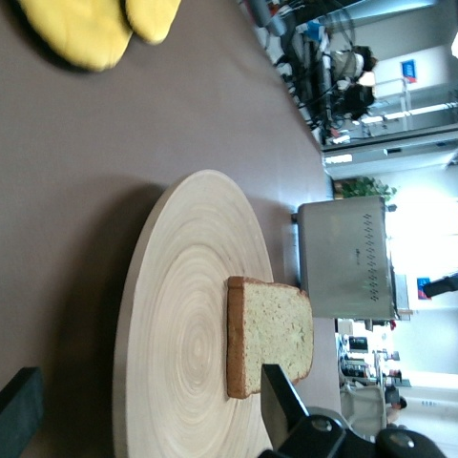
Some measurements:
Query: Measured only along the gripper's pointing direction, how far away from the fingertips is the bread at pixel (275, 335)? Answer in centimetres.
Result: 22.8 cm.
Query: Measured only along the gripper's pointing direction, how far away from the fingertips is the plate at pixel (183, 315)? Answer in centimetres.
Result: 12.6 cm.
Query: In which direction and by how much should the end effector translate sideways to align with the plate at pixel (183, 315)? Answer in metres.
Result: 0.016 m to the right.
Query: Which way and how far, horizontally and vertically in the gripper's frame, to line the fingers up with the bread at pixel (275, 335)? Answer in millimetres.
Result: 116 mm to the right / 68 mm down.
